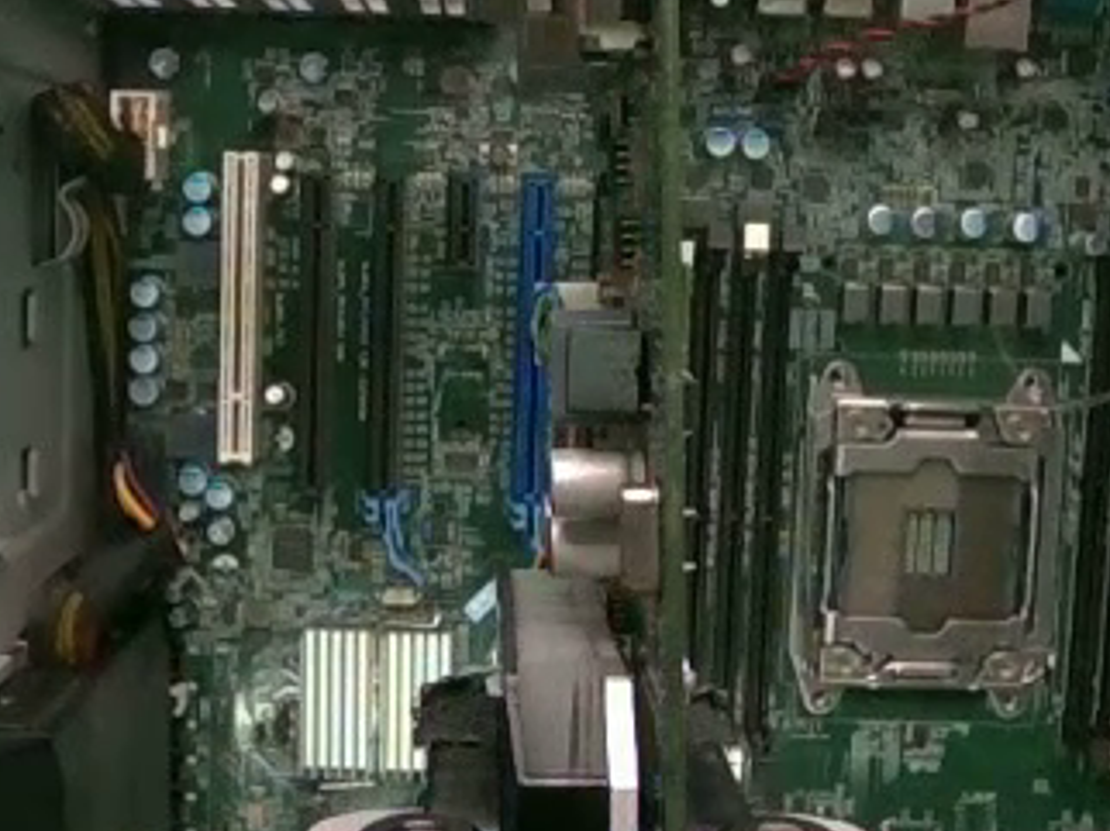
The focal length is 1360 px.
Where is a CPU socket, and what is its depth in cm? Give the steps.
Position in the image: (929, 498)
Edge pixels: (919, 689), (932, 406)
Size in pixels = sqrt((932 - 919)^2 + (689 - 406)^2) = 283 px
Real size ≈ 8.2 cm
Depth = focal length * real size / size in pixels = 1360 * 8.2 / 283 = 39.4 cm
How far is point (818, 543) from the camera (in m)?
0.387
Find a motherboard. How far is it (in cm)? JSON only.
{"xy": [966, 253], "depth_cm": 38.2}
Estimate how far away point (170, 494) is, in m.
0.381
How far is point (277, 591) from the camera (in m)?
0.388
